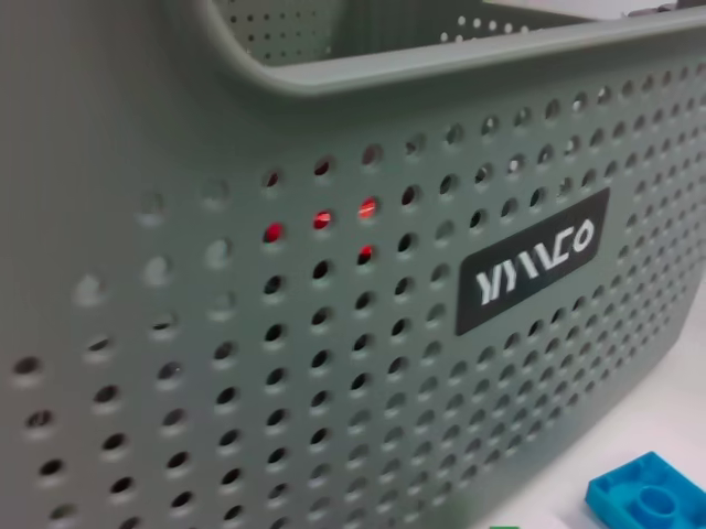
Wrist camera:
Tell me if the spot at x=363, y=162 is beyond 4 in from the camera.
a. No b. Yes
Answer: b
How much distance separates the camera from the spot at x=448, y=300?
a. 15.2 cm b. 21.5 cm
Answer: a
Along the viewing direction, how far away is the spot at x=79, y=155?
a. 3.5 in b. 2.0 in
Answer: a
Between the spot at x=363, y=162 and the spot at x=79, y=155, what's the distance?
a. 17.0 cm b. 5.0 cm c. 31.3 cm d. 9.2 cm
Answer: b
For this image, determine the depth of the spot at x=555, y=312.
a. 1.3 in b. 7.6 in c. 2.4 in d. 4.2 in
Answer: b
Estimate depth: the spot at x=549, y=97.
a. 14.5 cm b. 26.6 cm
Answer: a
